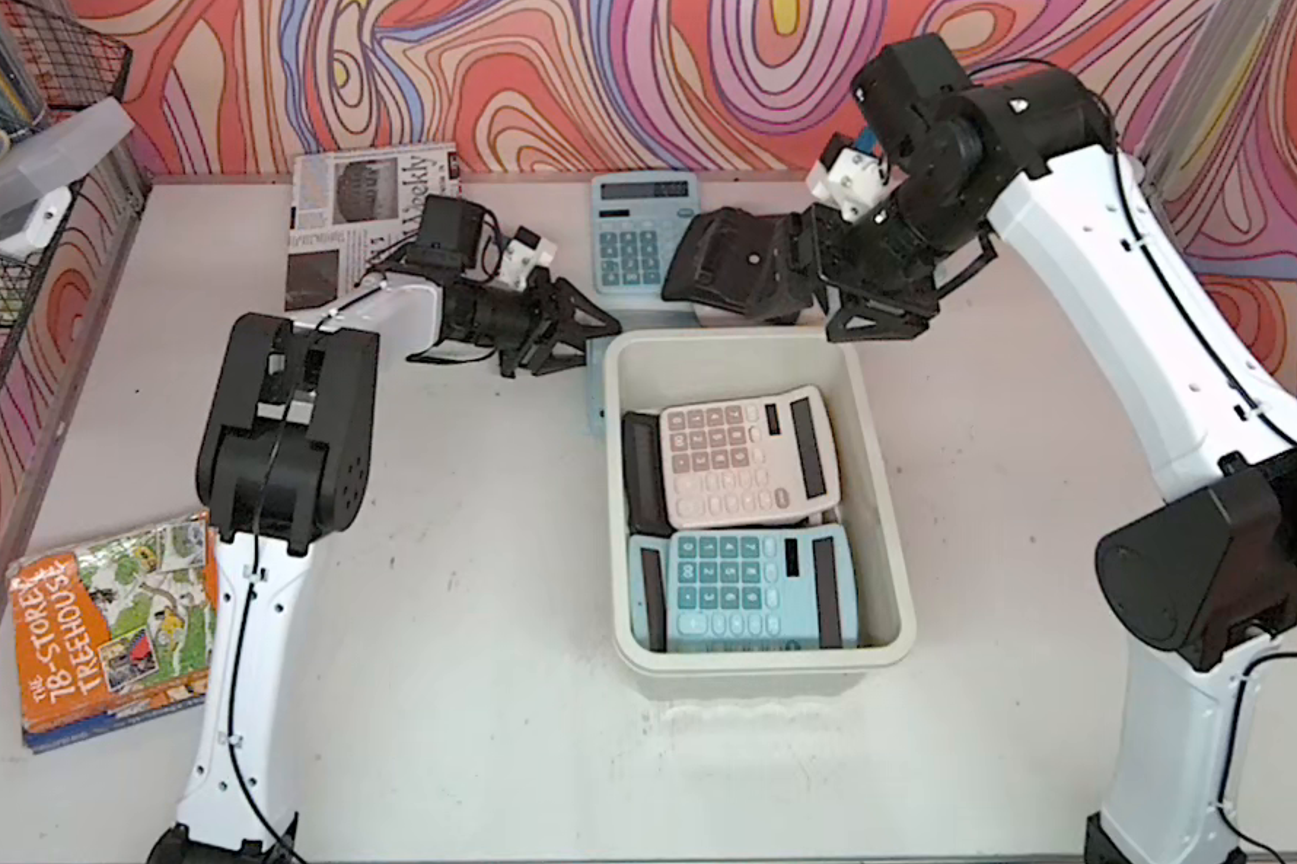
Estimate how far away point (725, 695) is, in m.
0.855
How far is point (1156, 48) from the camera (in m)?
1.142
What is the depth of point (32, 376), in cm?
105.8
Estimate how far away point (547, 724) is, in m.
0.847
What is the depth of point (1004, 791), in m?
0.826
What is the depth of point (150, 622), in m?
0.845
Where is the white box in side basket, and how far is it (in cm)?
(16, 206), 73.6 cm
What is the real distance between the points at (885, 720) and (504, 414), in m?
0.423
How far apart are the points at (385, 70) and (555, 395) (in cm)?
40.4
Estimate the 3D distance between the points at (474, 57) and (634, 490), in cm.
50.3
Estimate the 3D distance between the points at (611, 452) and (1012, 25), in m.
0.649
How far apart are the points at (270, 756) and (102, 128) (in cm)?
43.4
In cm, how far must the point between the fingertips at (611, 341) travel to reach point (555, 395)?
7.6
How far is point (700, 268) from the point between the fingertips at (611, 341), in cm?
11.7
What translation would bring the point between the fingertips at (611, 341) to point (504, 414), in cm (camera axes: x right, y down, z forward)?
-10.2, 6.8, -2.7
